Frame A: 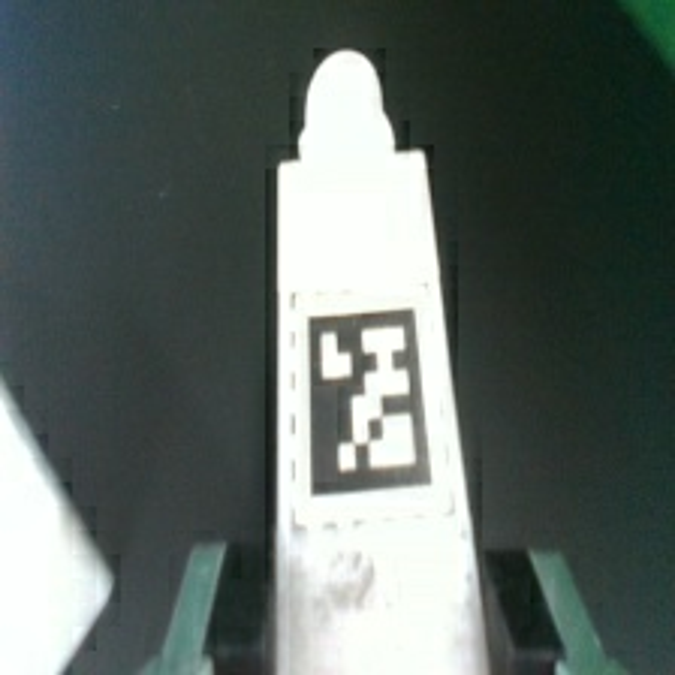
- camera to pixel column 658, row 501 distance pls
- 13.3 cm.
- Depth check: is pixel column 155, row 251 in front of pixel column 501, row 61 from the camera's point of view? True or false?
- True.
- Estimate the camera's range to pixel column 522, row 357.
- 14.6 cm.
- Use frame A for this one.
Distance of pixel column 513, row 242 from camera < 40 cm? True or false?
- True.
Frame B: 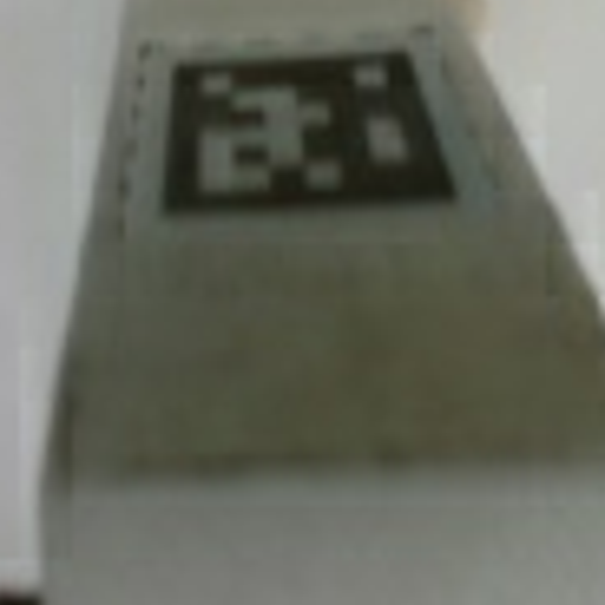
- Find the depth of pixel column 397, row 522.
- 6.2 cm.
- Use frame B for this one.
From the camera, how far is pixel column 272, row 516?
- 6.2 cm.
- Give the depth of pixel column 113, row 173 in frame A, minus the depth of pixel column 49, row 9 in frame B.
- 2.5 cm.
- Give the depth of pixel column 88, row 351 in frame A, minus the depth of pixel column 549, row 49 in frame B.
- 2.3 cm.
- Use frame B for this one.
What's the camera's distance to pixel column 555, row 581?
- 6.4 cm.
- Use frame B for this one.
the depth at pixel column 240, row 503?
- 6.1 cm.
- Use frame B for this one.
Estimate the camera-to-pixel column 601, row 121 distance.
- 12.4 cm.
